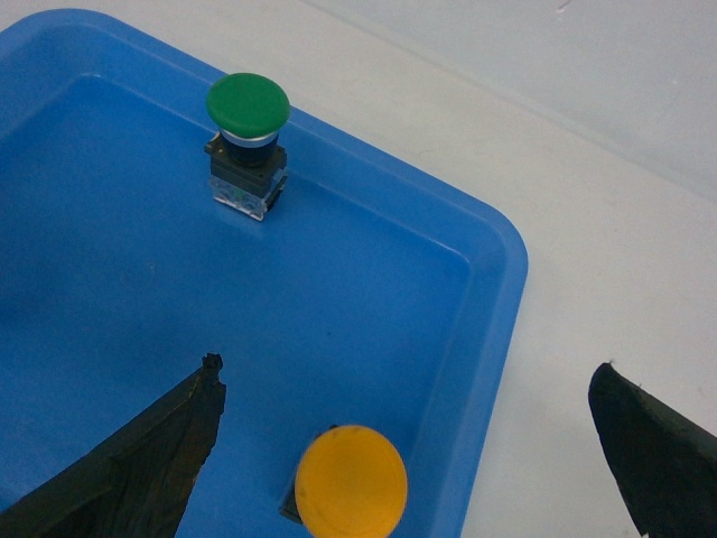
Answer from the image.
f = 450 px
Of the yellow button at 350,483 and the point at 64,259, the camera is closer to the yellow button at 350,483.
The distance between the lens and the green button at 248,105 is 8 inches.
In camera coordinates, the point at 371,231 has a depth of 11 inches.
